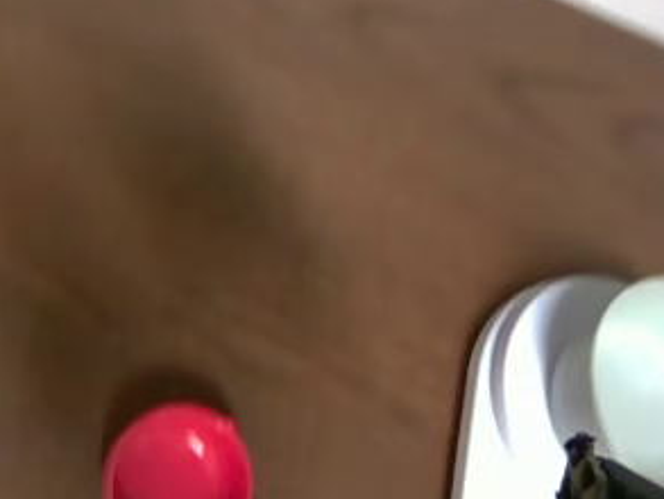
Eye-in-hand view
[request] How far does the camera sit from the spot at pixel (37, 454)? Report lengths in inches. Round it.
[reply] 12 inches
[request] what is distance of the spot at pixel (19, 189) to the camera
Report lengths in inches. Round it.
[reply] 14 inches
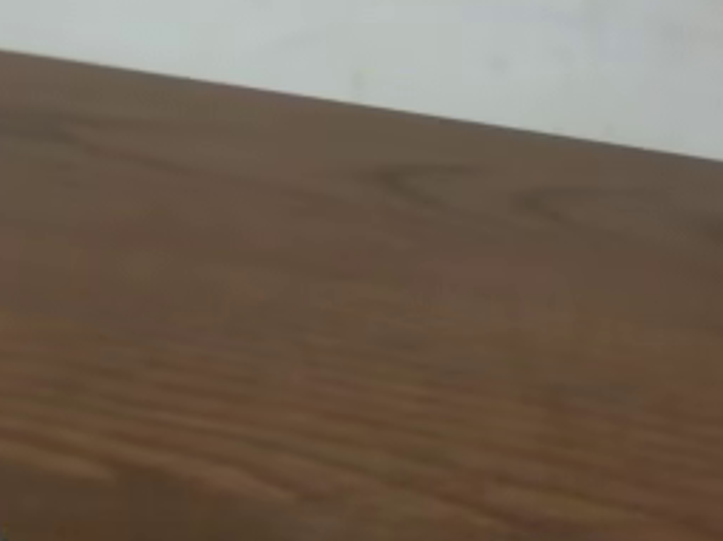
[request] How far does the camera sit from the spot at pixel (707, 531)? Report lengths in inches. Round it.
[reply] 13 inches
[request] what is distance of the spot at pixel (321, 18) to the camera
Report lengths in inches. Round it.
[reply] 23 inches
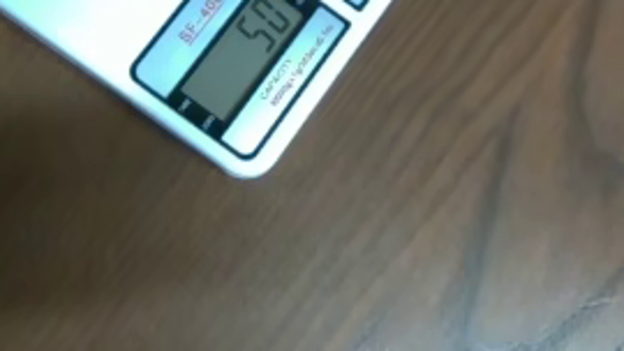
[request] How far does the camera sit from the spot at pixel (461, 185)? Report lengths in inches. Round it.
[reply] 12 inches
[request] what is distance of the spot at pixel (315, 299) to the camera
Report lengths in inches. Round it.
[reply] 11 inches
